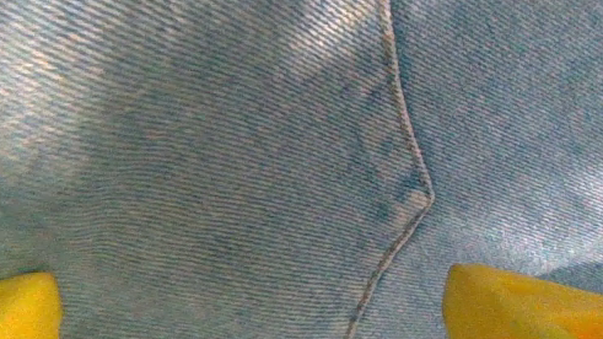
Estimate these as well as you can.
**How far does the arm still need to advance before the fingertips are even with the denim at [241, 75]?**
1.8 centimeters.

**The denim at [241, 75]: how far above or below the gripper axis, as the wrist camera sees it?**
Up by 3.8 centimeters.

